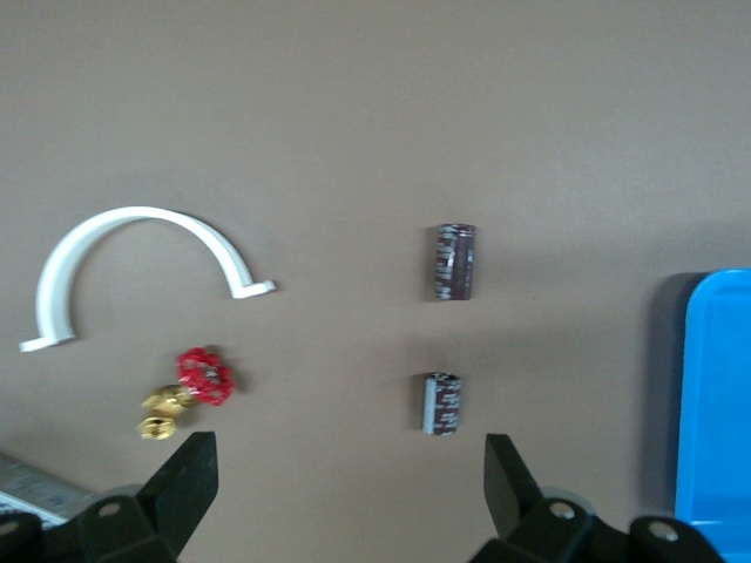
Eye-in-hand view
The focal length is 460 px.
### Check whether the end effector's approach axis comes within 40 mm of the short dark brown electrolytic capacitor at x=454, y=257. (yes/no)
no

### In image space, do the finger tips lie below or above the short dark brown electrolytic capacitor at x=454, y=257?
below

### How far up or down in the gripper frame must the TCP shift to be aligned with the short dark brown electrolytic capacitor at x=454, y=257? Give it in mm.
up by 68 mm

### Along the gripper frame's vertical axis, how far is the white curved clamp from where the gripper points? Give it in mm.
up by 60 mm

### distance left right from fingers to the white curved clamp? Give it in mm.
left by 245 mm

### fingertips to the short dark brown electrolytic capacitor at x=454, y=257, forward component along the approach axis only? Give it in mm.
206 mm

